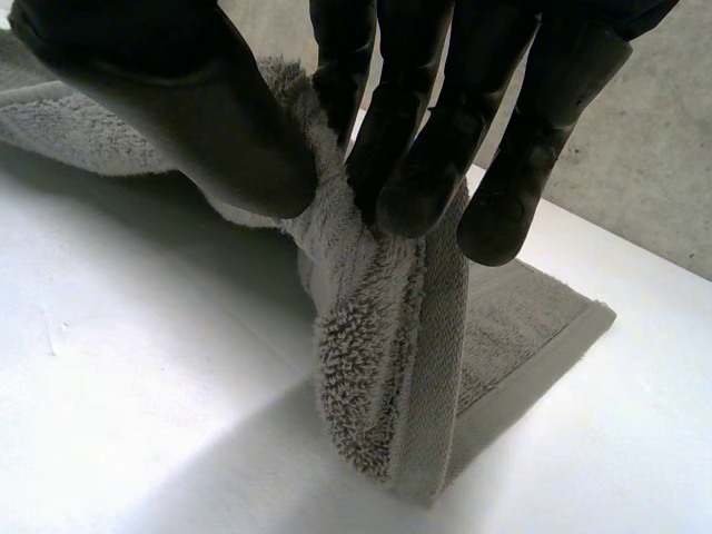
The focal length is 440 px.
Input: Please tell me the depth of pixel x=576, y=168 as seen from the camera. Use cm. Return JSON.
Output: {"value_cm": 60.4}
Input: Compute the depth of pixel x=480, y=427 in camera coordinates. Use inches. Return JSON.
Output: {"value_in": 8.9}
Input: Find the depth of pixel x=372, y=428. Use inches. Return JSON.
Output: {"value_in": 7.0}
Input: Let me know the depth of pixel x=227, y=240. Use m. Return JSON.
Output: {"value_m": 0.287}
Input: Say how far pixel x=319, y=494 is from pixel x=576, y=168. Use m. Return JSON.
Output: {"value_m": 0.587}
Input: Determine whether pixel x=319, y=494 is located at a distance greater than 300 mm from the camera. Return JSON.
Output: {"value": false}
